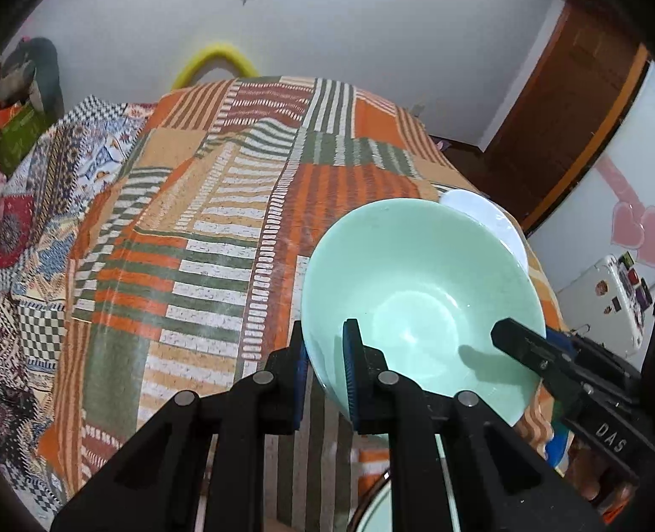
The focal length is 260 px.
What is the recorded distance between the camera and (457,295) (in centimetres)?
16.4

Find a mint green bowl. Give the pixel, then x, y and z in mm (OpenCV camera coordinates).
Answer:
(420, 292), at (63, 18, 168)

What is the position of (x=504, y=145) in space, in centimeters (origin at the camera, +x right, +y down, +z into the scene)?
(146.0, -98.5, 160.5)

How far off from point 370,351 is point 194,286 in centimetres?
19.4

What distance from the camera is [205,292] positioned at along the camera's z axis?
226 millimetres

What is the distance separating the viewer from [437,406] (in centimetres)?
6.7

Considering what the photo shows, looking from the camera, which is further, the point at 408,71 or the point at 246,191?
the point at 408,71

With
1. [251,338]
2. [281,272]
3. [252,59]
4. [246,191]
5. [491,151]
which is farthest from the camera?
[491,151]

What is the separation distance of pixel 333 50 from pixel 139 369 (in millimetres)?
1481

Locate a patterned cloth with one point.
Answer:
[39, 191]

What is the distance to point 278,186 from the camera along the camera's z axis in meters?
0.309

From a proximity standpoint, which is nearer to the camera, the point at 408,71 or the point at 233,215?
the point at 233,215

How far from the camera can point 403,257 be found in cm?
16.4

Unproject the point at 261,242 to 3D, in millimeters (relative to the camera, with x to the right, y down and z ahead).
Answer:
(-68, -24, 261)

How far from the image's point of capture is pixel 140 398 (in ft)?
0.527

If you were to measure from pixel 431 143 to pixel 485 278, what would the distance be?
0.541 meters

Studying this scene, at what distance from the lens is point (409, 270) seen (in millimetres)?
167

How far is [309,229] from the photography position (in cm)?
27.7

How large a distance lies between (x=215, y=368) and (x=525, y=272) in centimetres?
24.6

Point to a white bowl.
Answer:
(488, 220)
